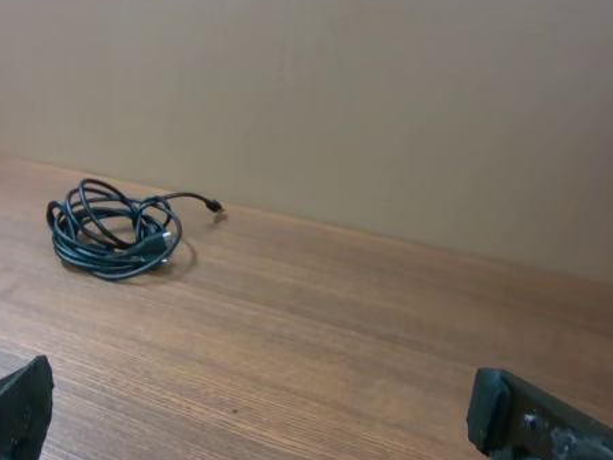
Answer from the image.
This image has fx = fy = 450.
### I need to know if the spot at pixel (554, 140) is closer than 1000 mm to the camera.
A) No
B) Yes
B)

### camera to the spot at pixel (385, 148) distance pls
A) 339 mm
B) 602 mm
B)

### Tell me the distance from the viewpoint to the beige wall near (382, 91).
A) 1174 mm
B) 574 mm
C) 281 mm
B)

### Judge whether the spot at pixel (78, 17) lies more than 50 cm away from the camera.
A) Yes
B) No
A)

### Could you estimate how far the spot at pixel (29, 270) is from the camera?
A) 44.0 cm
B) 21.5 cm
A)

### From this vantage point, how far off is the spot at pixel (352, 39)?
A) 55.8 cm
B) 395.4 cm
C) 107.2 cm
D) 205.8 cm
A)

